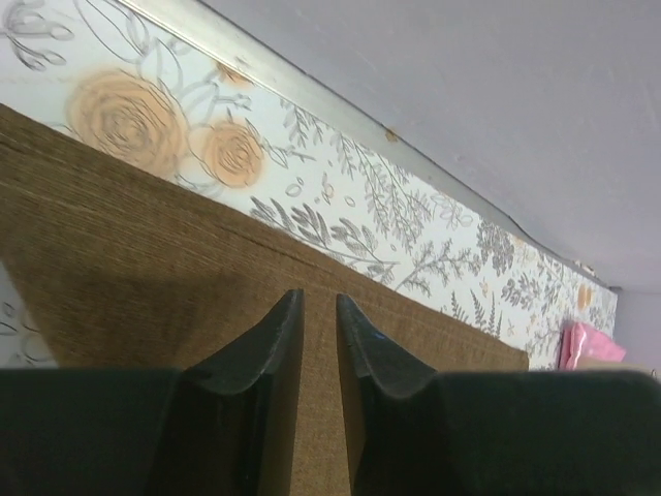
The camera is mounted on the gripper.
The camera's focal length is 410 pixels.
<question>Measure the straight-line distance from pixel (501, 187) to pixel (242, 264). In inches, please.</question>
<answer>about 9.9 inches</answer>
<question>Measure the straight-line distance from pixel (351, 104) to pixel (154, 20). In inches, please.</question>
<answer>about 4.7 inches</answer>
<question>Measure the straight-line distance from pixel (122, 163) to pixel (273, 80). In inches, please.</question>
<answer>about 3.5 inches</answer>
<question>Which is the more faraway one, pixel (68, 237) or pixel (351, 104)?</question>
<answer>pixel (351, 104)</answer>
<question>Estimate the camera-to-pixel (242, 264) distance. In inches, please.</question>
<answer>about 6.7 inches</answer>
